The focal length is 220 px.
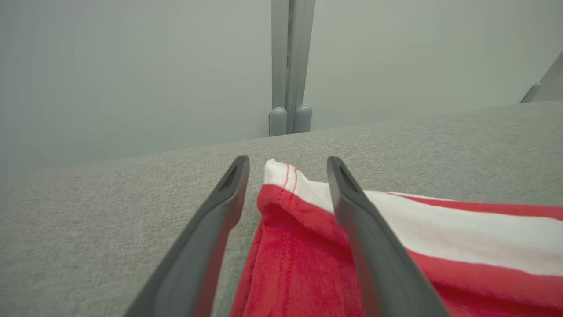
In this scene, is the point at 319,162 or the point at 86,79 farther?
the point at 86,79

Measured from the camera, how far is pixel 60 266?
0.106 m

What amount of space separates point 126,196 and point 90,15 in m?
0.322

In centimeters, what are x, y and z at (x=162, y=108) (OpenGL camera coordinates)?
(-22.9, 8.5, -41.1)

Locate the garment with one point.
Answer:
(299, 246)

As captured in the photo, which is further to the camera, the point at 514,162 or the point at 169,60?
the point at 169,60

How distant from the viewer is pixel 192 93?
41.0 cm

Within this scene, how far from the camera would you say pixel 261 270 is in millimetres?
107

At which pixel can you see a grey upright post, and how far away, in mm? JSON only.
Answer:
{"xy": [294, 66], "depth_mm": 435}

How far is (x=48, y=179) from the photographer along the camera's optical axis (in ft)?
0.526

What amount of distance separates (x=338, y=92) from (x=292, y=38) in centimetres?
16.8

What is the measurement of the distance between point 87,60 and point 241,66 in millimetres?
247

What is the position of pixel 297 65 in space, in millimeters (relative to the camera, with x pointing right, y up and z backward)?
(32, 176, -435)

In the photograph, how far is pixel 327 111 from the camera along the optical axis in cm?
52.9

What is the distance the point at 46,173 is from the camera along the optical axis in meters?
0.167

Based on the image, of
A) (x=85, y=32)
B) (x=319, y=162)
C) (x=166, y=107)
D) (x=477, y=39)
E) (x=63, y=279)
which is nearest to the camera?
(x=63, y=279)

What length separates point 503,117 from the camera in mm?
277

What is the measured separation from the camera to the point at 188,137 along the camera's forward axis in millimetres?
466

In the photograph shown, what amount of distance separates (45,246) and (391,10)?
0.565 metres
